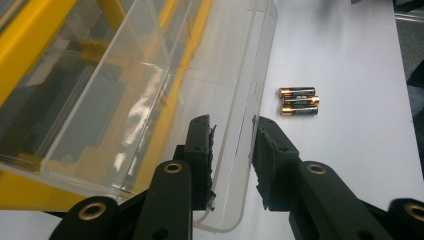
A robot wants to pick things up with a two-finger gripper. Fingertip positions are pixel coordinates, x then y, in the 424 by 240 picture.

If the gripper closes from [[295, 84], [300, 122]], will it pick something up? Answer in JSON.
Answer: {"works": true}

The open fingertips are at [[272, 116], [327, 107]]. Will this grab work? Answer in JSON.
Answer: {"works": true}

